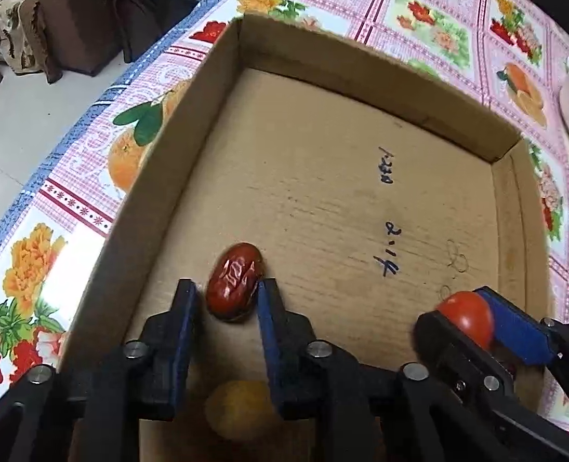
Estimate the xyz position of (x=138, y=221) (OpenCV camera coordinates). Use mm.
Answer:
(-54, -3, 111)

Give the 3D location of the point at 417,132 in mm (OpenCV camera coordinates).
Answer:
(87, -60, 186)

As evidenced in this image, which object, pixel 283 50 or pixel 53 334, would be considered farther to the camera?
pixel 283 50

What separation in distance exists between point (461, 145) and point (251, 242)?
6.25 inches

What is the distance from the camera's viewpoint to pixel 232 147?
0.512 ft

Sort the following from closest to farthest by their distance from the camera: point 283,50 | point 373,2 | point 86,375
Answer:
point 86,375, point 283,50, point 373,2

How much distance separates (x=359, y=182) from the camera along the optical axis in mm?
163

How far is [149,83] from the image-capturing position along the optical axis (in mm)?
166

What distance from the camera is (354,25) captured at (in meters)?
0.219

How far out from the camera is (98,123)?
0.492ft

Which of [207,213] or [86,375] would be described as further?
[207,213]

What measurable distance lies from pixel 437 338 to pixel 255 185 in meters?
0.108

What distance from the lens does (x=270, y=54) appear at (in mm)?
167

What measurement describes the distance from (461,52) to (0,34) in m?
1.704

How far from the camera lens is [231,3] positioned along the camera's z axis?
20.7 cm

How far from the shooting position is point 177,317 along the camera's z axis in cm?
9.1

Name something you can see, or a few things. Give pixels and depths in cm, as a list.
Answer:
- cardboard box (294, 42): 15.8 cm
- wrinkly red date (235, 289): 11.3 cm
- yellow fruit (240, 408): 9.7 cm

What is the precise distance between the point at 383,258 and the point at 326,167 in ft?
0.177
